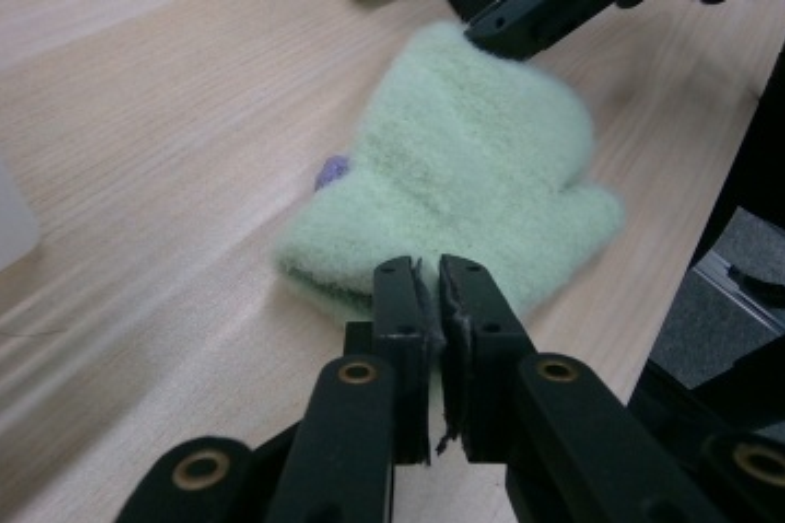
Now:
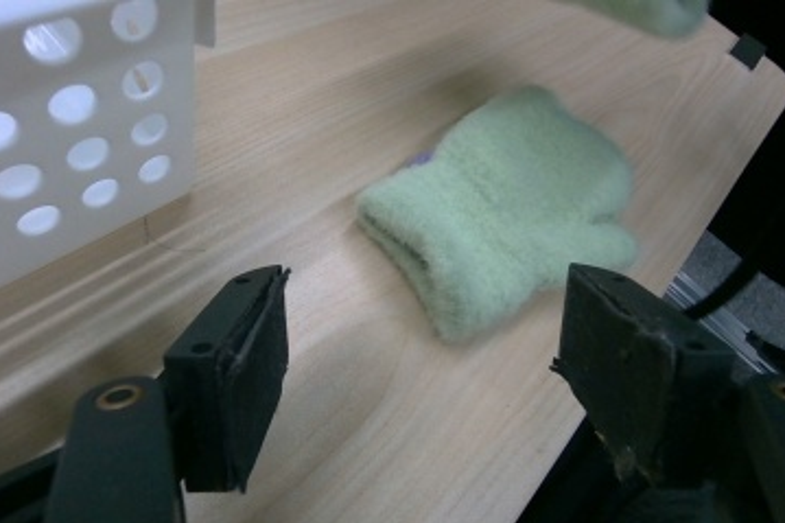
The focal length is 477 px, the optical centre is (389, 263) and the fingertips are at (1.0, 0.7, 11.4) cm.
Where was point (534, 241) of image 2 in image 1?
[506, 255]
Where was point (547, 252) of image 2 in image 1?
[525, 264]
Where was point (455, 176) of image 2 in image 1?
[390, 188]
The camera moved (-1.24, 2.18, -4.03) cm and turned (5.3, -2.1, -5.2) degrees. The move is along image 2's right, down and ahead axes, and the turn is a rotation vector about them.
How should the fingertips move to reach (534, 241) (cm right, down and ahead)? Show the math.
Same point in image 1: (506, 255)
Lens distortion: small
With the camera's turn undone = (506, 255) rotated by (-5.3, 2.1, 5.2) degrees = (523, 311)
Parallax in y = 311 - 241 = 70 px
Pixels from centre = 311 - 263 = 48 px
Depth = (focal length × move down - pixels from centre × move ahead) / parallax = (477 × 2.18 - 48 × (-4.03)) / 70 = (1039.86 - (-193.44)) / 70 = 1233.3 / 70 = 17.6 cm
Right of the camera = (x - centre x) × depth / focal length = (534 - 389) × 17.6 / 477 = 5.4 cm
Down from the camera = (y - centre y) × depth / focal length = (241 - 263) × 17.6 / 477 = -0.8 cm
Offset = (right, down, depth) - fingertips = (5.4, -0.8, 17.6) - (1.0, 0.7, 11.4) = (4.4, -1.5, 6.2) cm
Between the fingers? no
